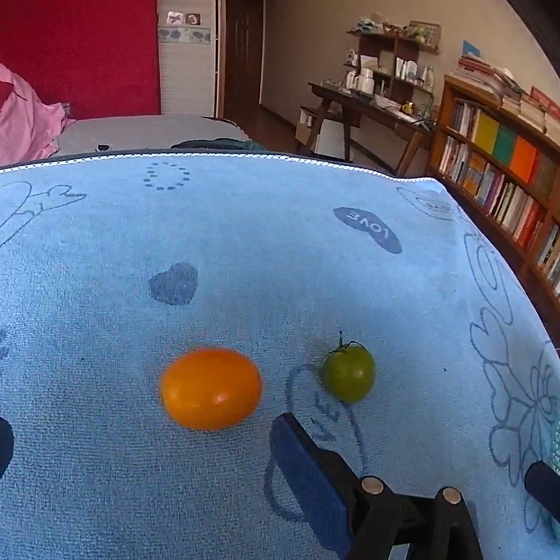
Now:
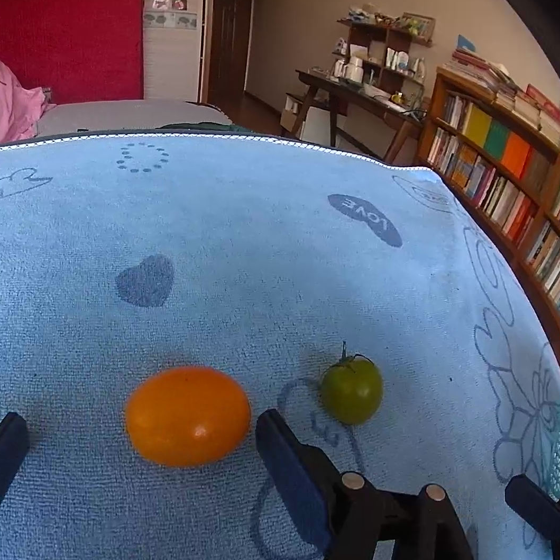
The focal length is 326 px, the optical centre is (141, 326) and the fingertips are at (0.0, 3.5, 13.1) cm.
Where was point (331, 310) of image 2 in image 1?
[334, 307]
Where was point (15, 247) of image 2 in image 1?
[59, 254]
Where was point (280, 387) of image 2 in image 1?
[288, 371]
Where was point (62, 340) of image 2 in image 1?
[105, 331]
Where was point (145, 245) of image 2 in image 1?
[173, 253]
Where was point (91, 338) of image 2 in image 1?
[130, 329]
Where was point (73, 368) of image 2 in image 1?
[114, 354]
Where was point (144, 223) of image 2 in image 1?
[170, 234]
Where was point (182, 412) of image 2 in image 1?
[206, 383]
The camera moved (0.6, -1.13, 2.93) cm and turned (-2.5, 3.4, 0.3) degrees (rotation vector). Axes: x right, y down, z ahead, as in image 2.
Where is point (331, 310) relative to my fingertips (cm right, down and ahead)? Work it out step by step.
Match in image 1: (334, 307)
Lens distortion: too large to triangulate
Estimated depth ≈ 16.3 cm
Right of the camera ≈ 10.8 cm
Down from the camera ≈ -0.9 cm
Offset = (right, down, depth) - fingertips = (10.8, -0.9, 16.3) - (0.0, 3.5, 13.1) = (10.8, -4.4, 3.2) cm
Is that point where the fingertips would close? no
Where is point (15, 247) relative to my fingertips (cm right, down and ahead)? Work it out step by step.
Match in image 1: (59, 254)
Lens distortion: too large to triangulate
Estimated depth ≈ 18.3 cm
Right of the camera ≈ -7.7 cm
Down from the camera ≈ -4.8 cm
Offset = (right, down, depth) - fingertips = (-7.7, -4.8, 18.3) - (0.0, 3.5, 13.1) = (-7.7, -8.3, 5.2) cm
Is that point where the fingertips would close? no
